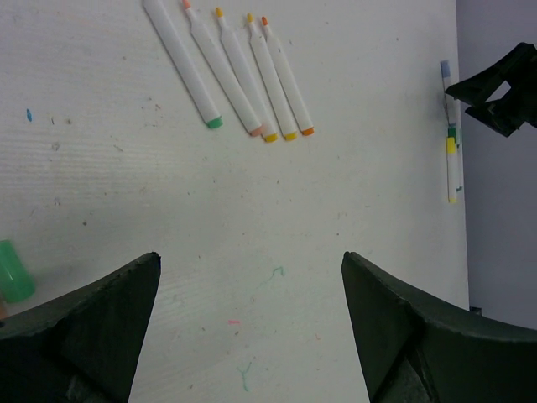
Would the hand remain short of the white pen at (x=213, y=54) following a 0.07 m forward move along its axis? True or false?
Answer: true
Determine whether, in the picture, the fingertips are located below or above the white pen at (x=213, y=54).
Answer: below
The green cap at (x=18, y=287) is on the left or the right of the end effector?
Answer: left
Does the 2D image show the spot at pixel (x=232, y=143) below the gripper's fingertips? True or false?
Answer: false
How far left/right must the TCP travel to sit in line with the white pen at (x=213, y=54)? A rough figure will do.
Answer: left: 0.04 m
